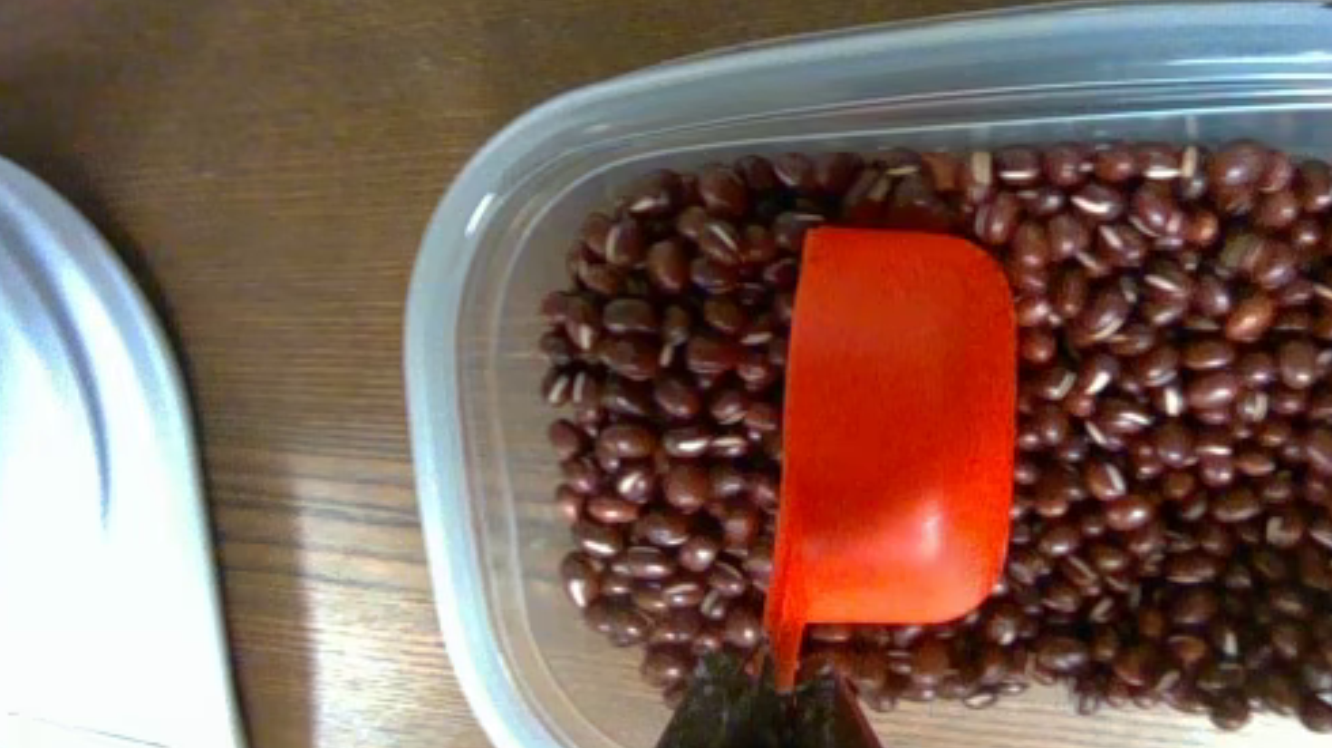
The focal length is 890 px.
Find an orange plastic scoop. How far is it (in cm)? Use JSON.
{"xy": [895, 480], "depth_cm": 11.4}
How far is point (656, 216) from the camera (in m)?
0.14
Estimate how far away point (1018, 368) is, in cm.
13.9
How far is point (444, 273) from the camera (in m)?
0.12
